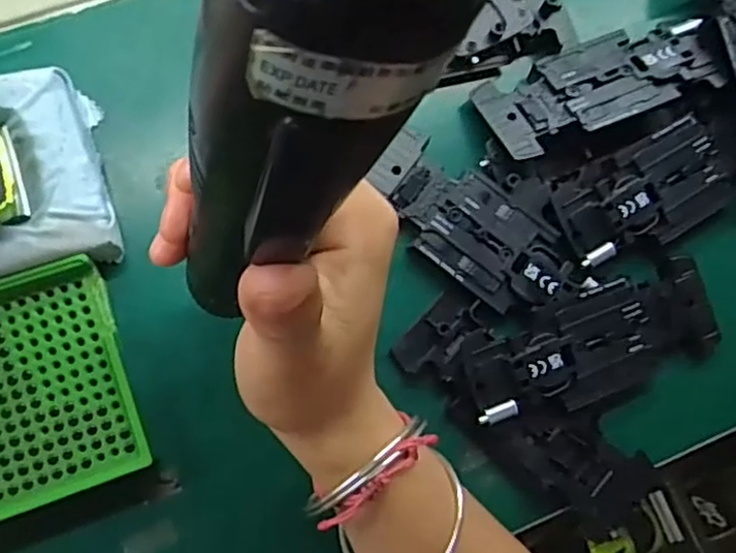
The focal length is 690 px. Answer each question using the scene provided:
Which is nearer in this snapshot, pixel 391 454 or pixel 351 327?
pixel 351 327

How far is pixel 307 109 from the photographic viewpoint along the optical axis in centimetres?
10.1

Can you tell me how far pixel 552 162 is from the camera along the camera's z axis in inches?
13.57

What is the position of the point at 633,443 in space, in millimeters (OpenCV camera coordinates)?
(120, 76, 325)

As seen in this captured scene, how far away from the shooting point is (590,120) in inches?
13.13

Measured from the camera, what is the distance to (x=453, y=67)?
0.34 metres

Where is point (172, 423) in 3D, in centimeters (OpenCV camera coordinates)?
(-8.6, 6.4, 29.8)

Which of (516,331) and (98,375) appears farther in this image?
(516,331)

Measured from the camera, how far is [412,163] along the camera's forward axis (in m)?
0.33

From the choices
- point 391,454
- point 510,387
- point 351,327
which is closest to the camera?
point 351,327

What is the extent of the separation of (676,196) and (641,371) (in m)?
0.09

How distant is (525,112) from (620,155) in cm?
5.0

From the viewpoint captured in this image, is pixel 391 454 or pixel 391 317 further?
pixel 391 317

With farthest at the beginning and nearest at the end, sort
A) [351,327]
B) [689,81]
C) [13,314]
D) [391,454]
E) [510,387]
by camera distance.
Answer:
[689,81] → [510,387] → [13,314] → [391,454] → [351,327]

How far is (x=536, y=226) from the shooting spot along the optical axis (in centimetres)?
33.3

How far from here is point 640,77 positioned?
34.8cm

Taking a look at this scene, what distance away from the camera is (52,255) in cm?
27.3

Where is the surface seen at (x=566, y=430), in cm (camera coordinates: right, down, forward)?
(8.9, 7.0, 32.2)

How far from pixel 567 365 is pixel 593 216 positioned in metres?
0.07

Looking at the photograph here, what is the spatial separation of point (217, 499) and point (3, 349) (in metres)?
0.11

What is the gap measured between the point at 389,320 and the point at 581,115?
0.13m

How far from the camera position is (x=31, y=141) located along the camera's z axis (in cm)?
27.8

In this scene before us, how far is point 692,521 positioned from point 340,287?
464mm
